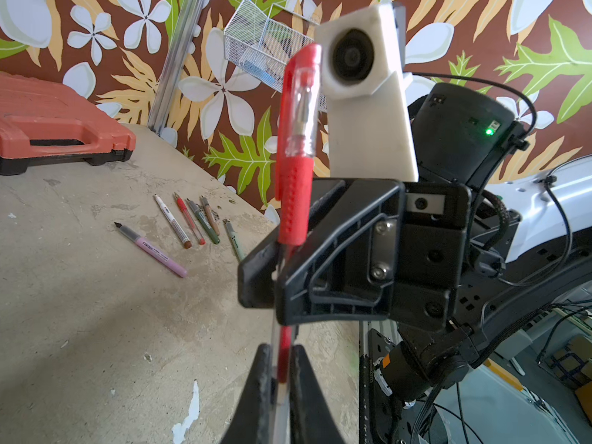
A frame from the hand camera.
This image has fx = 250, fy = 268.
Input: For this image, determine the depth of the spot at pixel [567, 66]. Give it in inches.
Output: Estimated at 18.9 in.
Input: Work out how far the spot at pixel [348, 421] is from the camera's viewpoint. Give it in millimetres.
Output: It's about 320 mm away.
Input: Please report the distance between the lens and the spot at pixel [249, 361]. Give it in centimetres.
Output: Somewhere near 30.2 cm.
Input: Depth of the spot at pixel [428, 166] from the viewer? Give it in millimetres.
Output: It's roughly 187 mm from the lens.
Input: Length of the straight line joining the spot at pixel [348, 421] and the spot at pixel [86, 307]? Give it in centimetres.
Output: That's roughly 32.9 cm.
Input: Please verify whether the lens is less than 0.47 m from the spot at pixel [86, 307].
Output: Yes.
